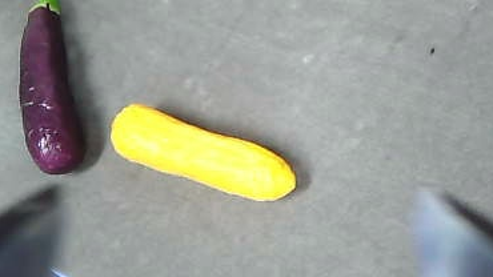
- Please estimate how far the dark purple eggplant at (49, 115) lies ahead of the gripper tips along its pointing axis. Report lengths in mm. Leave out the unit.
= 274
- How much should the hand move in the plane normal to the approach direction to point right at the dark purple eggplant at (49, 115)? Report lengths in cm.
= 13.6 left and 10.3 down
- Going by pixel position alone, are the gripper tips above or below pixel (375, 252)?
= above
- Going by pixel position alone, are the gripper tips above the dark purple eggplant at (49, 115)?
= no
